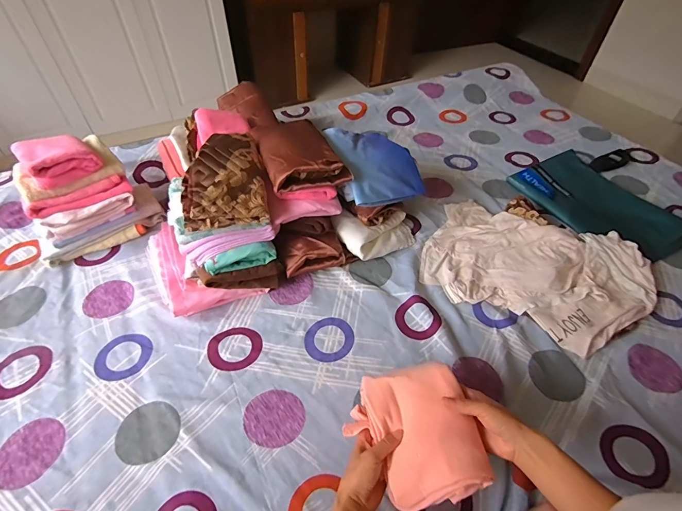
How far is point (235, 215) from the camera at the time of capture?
63.3 cm

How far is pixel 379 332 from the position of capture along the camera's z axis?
0.690 m

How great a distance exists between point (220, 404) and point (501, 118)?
1.205m

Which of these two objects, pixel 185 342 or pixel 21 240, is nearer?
pixel 185 342

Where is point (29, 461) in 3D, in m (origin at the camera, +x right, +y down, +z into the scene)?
(-0.458, 0.302, 0.532)

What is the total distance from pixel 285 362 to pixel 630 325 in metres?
0.651

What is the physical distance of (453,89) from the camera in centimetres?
129.6

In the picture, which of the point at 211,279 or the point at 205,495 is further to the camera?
the point at 211,279

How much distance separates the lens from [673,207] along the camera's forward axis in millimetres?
926

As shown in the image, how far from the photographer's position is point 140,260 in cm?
78.8

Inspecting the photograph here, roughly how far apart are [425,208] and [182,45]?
1.324m

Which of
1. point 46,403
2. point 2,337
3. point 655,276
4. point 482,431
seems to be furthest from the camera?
point 655,276

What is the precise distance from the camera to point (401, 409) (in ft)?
1.622

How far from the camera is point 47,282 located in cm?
74.1

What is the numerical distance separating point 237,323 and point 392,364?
301 mm

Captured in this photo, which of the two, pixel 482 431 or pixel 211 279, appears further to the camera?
pixel 211 279

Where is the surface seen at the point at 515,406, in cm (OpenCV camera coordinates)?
(28.8, 25.0, 60.0)

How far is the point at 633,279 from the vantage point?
751 millimetres

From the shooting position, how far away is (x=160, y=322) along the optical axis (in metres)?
0.687

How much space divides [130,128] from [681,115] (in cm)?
274.8

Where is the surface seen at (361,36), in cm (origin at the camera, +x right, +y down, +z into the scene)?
(11.4, -123.1, 203.7)

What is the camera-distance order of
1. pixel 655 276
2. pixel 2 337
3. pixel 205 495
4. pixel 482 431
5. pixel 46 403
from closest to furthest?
1. pixel 482 431
2. pixel 205 495
3. pixel 46 403
4. pixel 2 337
5. pixel 655 276

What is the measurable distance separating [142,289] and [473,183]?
852 millimetres
